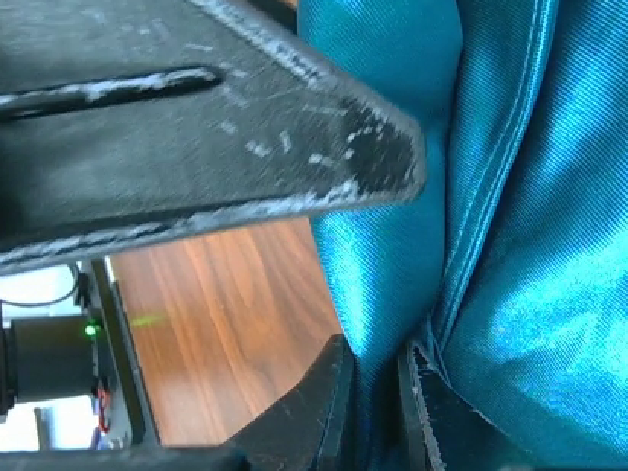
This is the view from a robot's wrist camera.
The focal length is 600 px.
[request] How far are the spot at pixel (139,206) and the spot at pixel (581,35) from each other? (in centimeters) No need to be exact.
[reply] 8 centimeters
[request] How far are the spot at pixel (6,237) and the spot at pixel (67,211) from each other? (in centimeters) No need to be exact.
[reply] 1 centimeter
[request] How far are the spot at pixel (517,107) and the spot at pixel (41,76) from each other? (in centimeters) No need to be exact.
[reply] 8 centimeters
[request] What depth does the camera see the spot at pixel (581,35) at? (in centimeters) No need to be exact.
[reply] 11 centimeters
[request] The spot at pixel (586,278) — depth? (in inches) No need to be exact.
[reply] 4 inches
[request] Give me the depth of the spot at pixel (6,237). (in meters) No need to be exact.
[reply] 0.10 meters
